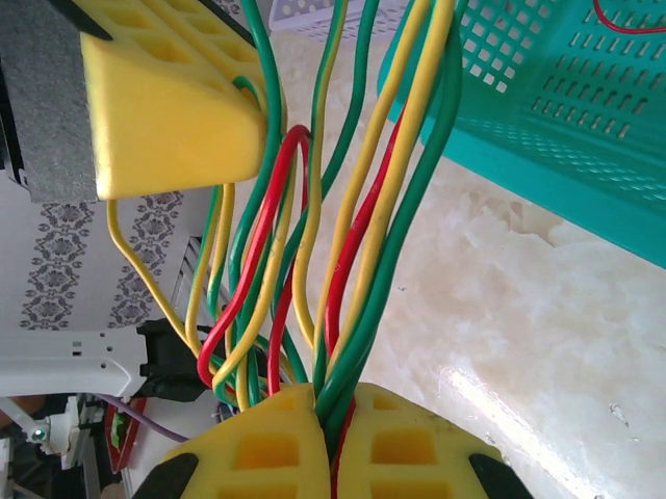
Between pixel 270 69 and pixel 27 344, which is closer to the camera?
pixel 270 69

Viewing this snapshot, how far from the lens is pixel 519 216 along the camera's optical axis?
292mm

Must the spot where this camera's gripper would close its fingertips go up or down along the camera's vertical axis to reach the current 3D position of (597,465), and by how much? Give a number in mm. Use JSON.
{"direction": "down", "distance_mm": 89}

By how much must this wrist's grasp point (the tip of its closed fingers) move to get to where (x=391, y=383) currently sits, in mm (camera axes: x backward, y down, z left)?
(-269, 79, -51)

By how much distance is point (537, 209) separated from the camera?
0.283m

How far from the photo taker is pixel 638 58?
0.800 feet

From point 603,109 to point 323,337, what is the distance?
264mm

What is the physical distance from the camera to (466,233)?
323 mm

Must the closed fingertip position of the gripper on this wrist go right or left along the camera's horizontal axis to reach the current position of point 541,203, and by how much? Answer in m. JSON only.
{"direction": "right", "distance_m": 0.091}

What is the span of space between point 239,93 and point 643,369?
0.257 meters

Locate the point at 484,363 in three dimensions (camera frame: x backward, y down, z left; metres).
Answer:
(-0.299, 0.080, -0.111)

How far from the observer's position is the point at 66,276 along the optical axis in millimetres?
683

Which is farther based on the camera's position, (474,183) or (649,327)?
(474,183)

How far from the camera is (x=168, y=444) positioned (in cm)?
73.5

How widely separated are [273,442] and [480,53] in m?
0.291

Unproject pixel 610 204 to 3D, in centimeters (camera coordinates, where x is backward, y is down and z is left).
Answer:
(-15.8, -1.9, -10.8)

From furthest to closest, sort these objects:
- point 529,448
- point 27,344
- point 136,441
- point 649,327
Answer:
point 136,441
point 27,344
point 529,448
point 649,327

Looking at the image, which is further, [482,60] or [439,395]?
[439,395]

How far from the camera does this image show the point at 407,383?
0.350 m

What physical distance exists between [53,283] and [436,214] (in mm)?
650

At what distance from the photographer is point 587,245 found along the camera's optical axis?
0.839 feet

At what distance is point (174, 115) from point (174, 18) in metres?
0.035

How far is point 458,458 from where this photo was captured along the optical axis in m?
0.062

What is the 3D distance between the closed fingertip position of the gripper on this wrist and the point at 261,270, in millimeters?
38

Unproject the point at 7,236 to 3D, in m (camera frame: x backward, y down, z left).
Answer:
(-0.613, -0.026, 0.493)

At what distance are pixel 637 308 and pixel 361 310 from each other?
0.759 feet

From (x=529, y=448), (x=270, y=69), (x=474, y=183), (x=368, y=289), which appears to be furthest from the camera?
(x=474, y=183)
